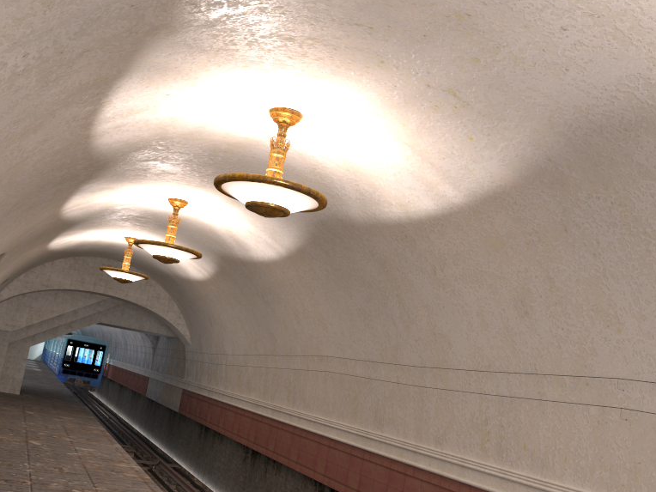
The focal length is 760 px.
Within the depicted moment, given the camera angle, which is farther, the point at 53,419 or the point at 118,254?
the point at 118,254

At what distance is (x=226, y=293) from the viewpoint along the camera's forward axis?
15.6 m

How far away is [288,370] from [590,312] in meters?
7.88

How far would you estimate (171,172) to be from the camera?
9432 millimetres

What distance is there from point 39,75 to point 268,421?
34.9 feet

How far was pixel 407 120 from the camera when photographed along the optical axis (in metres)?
6.24

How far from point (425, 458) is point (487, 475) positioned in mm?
1236

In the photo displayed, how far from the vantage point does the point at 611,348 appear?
20.0 feet

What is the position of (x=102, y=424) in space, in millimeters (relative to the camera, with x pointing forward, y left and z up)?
(28483, 8549, -6774)

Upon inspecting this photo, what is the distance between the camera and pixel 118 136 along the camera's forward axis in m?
7.19

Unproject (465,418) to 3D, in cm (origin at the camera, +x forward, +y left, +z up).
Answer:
(811, -148, -185)

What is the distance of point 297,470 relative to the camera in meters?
12.2

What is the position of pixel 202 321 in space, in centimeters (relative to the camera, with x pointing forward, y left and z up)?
(1879, 312, -188)

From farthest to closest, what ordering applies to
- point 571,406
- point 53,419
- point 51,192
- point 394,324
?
point 53,419, point 394,324, point 51,192, point 571,406

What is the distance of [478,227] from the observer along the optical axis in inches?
274

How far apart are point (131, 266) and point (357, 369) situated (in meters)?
11.2

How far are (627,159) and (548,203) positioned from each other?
981 millimetres

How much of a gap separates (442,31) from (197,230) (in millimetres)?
8805

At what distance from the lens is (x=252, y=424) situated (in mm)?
14881

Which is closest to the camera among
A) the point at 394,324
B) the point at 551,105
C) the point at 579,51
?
the point at 579,51

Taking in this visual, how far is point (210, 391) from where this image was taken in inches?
721

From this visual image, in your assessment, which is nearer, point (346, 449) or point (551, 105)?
point (551, 105)

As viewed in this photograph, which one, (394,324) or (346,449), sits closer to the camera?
(394,324)
